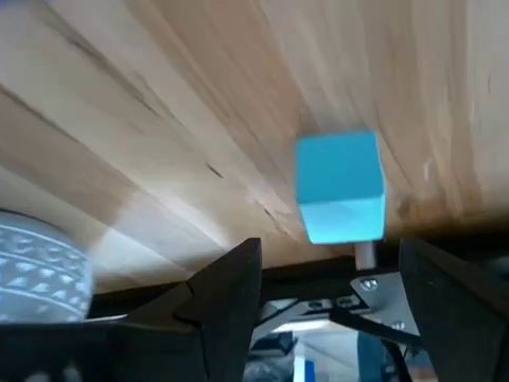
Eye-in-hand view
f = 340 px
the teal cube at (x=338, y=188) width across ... 2.9 cm
